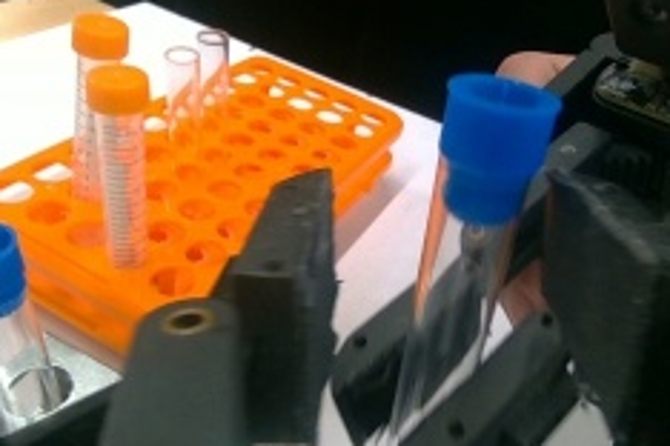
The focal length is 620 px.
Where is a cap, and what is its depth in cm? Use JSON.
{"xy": [496, 124], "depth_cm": 8.2}
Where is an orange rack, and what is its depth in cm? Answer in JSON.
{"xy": [290, 127], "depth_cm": 37.3}
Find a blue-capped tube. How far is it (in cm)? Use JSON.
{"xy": [473, 230], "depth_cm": 8.9}
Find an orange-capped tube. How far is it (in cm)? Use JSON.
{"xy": [118, 84], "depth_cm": 21.0}
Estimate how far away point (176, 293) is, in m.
0.260
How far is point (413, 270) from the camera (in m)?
0.370
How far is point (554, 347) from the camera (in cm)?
10.8
